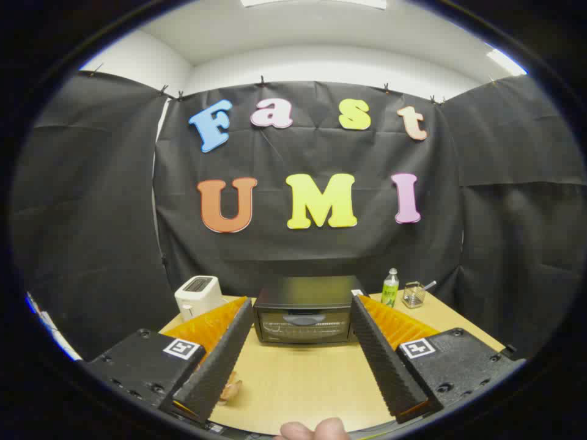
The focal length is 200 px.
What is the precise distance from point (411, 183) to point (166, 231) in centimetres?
136.1

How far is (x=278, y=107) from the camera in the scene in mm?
890

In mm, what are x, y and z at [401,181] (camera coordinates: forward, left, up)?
(908, -565, 238)

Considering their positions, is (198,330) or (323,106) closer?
(198,330)

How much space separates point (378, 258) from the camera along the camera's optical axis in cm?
92.8

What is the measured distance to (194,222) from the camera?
0.919 m

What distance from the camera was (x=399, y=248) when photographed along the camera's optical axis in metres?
0.927

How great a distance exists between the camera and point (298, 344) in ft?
1.673

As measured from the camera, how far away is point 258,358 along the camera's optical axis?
0.438 metres

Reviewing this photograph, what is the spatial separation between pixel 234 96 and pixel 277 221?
2.874ft

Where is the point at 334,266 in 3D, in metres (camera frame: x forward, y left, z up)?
(0.927, -0.200, -0.259)

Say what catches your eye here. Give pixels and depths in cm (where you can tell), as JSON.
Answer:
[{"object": "green bottle", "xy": [390, 287], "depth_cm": 64.0}, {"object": "white pop-up toaster", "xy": [199, 295], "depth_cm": 56.9}, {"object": "small glass holder", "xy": [413, 294]}, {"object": "dark toaster oven", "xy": [304, 308], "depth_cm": 47.5}, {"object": "wooden table", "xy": [304, 385]}]

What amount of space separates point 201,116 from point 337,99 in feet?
2.577

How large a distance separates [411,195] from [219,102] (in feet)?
4.076

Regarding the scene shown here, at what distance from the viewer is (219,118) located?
89.6 centimetres

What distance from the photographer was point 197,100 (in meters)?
0.881

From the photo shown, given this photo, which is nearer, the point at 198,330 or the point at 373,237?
the point at 198,330

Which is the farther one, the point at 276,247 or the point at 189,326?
the point at 276,247
